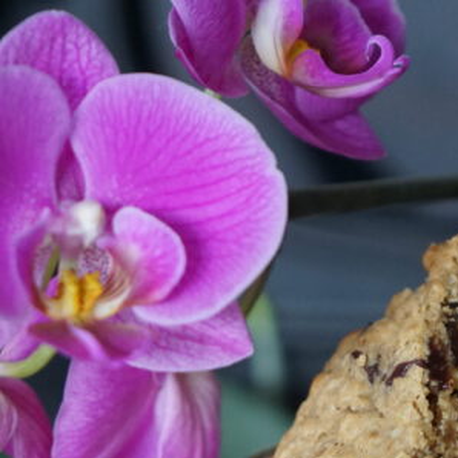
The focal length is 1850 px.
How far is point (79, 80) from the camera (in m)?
0.35
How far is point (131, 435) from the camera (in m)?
0.39
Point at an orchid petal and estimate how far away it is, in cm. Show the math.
Location: (186, 183)
Endpoints: (109, 82), (254, 278)
Span in the image = √((254 − 109)² + (278 − 82)²) = 244 px
Real span ≈ 4.6 cm
Depth = focal length × real span ÷ span in the image = 1850 × 4.6 ÷ 244 = 34.9 cm
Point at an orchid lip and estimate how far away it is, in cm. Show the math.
Location: (82, 268)
Endpoints: (79, 202), (83, 325)
Span in the image = √((83 − 79)² + (325 − 202)²) = 123 px
Real span ≈ 2.3 cm
Depth = focal length × real span ÷ span in the image = 1850 × 2.3 ÷ 123 = 34.6 cm
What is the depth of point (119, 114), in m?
0.34
